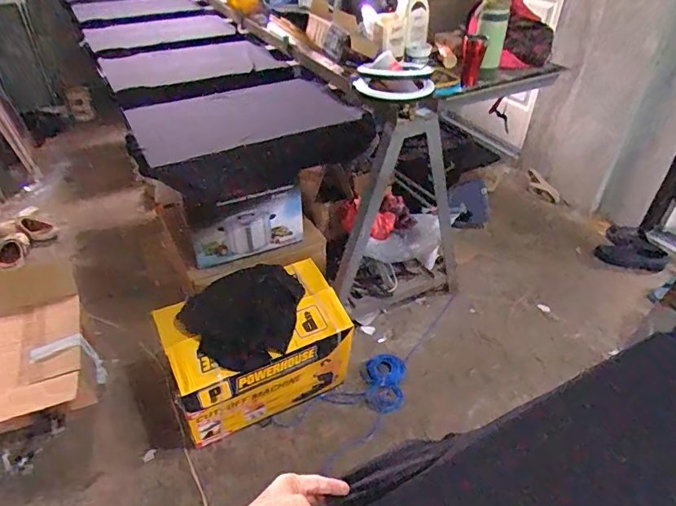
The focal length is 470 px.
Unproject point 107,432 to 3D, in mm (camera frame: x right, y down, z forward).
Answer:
(-782, 608, 1582)

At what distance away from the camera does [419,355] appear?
191.0cm

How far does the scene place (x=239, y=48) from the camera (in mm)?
2264

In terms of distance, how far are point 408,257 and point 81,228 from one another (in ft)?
5.480

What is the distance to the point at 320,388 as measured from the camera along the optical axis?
5.505ft

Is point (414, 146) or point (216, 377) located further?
point (414, 146)

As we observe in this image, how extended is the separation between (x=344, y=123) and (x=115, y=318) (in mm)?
1178

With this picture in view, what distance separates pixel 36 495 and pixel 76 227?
4.568 feet

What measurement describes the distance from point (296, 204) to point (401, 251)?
20.61 inches

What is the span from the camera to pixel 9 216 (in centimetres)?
234.0

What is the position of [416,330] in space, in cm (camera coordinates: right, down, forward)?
(34.8, 34.4, 206.7)

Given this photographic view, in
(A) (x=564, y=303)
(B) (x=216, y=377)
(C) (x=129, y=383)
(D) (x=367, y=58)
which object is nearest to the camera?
(B) (x=216, y=377)

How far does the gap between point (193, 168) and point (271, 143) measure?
0.887 feet

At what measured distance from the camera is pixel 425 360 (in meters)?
1.886

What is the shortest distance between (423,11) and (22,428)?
2.185 metres

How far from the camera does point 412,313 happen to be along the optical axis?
6.881ft

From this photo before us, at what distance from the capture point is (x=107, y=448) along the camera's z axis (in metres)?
1.548

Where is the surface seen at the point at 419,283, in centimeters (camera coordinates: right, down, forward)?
(37.4, 14.1, 215.6)

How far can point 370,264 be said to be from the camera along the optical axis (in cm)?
208.1

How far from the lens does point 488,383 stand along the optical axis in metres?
1.814

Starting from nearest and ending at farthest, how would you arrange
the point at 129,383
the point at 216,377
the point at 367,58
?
the point at 216,377 → the point at 129,383 → the point at 367,58

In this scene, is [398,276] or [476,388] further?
[398,276]

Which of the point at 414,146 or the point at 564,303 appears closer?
the point at 414,146
